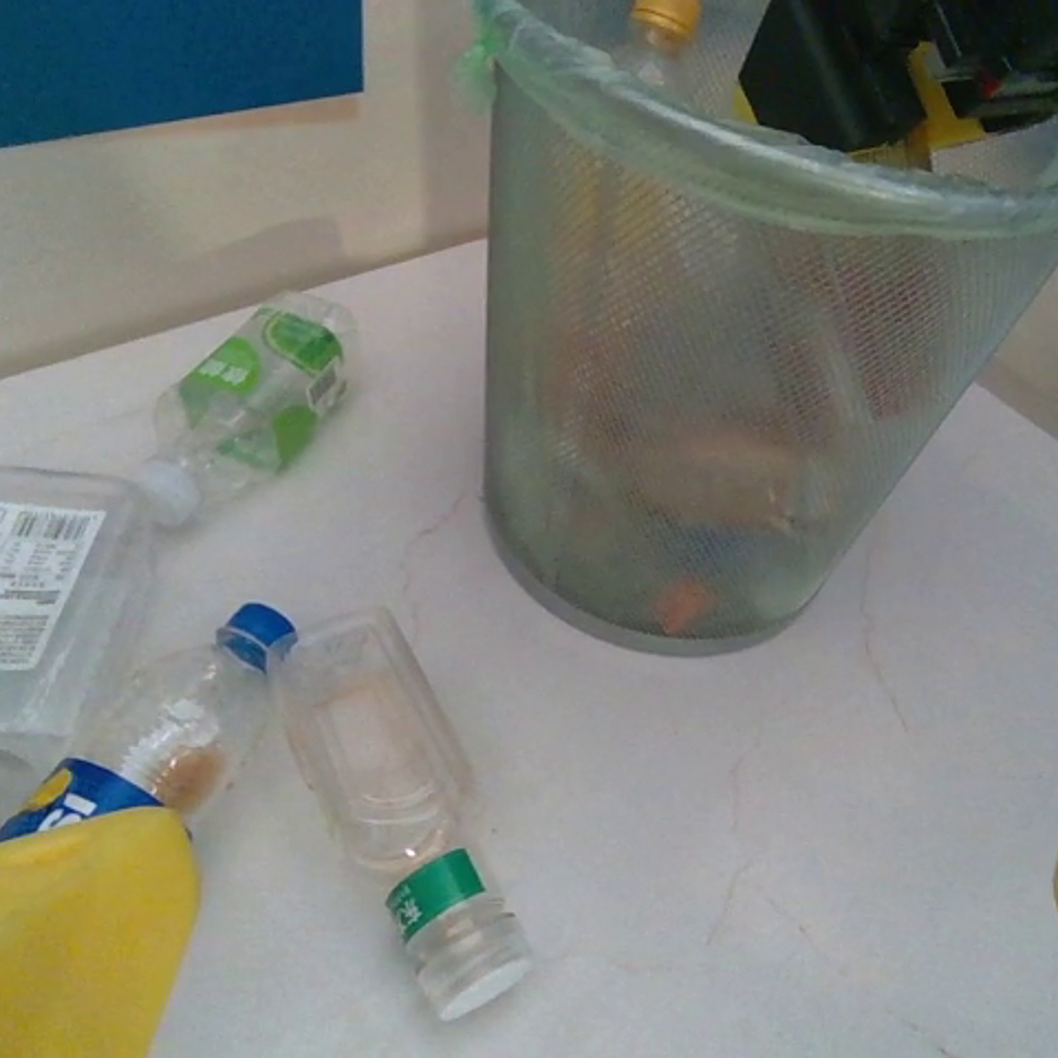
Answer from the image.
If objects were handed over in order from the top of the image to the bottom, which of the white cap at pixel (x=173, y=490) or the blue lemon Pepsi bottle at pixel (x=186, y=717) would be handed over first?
the white cap
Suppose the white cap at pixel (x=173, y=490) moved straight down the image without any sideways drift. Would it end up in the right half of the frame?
no
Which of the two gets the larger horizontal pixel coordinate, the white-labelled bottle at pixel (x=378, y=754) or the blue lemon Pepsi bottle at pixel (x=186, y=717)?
the white-labelled bottle
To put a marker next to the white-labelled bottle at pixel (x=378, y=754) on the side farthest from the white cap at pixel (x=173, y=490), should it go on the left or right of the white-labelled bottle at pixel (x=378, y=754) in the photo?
right
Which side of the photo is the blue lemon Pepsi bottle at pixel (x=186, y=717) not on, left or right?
right
